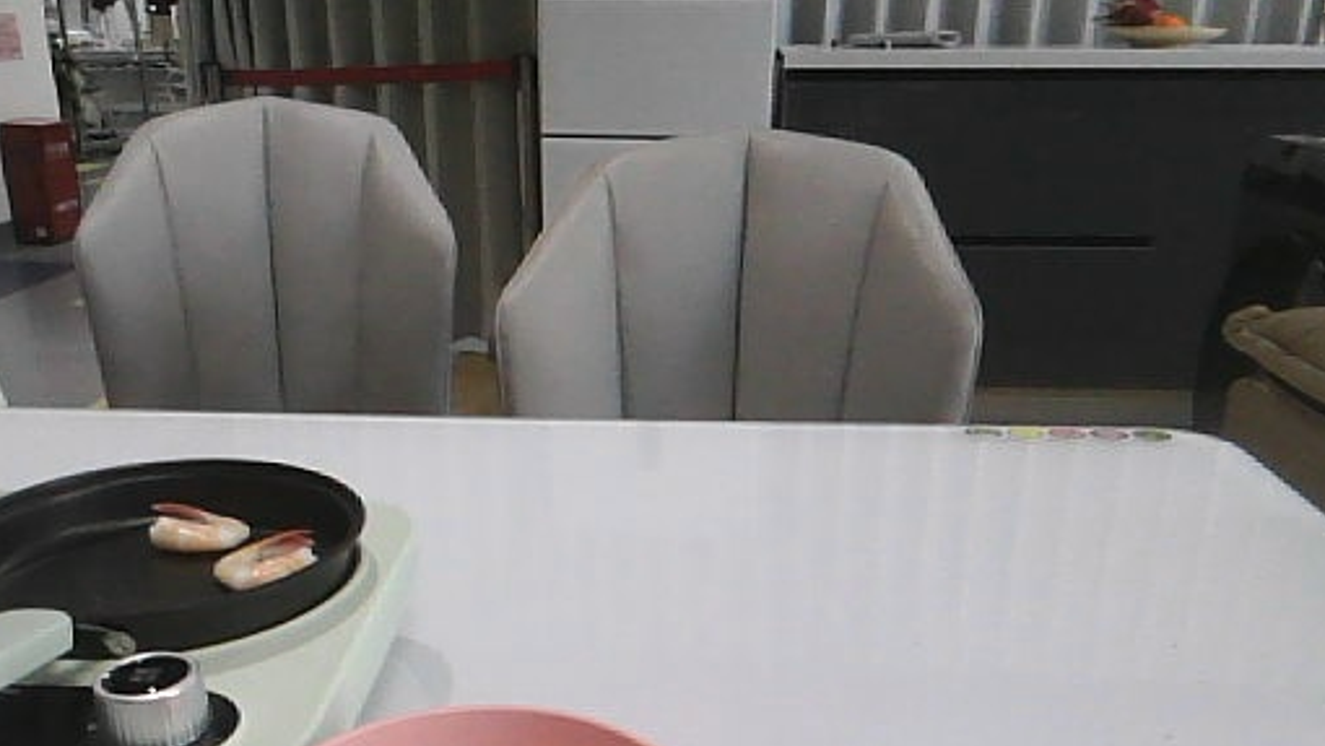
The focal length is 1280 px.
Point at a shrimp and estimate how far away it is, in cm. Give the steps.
Position in the image: (188, 528)
Edge pixels: (152, 523), (244, 538)
Apparent size = sqrt((244 - 152)^2 + (538 - 523)^2) = 93 px
Physical size ≈ 3.9 cm
Distance = focal length * physical size / apparent size = 1280 * 3.9 / 93 = 53.7 cm
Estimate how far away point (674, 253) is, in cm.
134.1
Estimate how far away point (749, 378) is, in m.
1.355
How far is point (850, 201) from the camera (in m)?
1.294
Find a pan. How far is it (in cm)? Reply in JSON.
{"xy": [66, 547], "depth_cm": 55.0}
